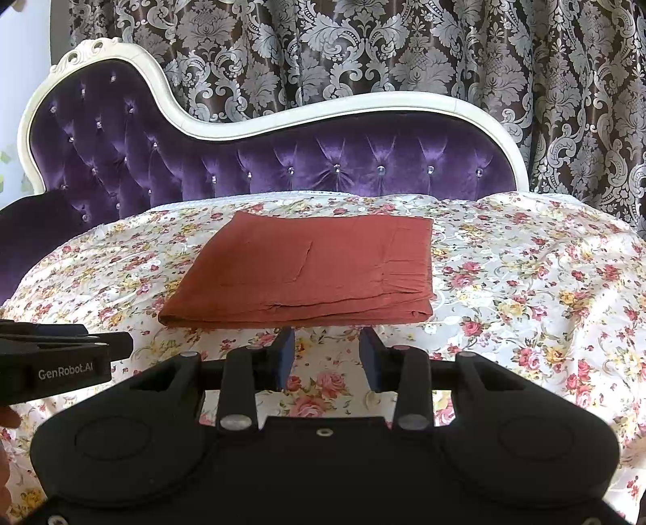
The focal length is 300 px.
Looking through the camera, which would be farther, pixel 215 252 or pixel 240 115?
pixel 240 115

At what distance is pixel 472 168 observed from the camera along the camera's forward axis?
0.54 meters

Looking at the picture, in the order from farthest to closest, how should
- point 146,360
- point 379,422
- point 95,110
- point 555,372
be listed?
point 95,110
point 146,360
point 555,372
point 379,422

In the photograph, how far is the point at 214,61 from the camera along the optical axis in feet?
1.98

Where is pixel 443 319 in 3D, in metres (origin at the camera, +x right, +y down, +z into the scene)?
(0.122, 0.059, 0.291)

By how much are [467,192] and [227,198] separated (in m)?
0.52

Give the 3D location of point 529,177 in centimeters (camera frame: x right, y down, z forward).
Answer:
(48.7, -20.3, 58.0)

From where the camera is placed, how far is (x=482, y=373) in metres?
0.08

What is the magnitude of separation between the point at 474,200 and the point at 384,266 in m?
0.37

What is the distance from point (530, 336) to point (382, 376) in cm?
25.0

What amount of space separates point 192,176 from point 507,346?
2.384 ft

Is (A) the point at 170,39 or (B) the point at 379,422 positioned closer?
(B) the point at 379,422

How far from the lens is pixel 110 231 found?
611mm

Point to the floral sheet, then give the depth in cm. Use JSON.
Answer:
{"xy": [525, 279], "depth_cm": 32.2}

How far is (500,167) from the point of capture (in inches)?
21.14

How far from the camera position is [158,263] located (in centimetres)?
44.2

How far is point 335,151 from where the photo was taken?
0.58 m

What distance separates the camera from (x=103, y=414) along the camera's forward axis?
4.8 cm
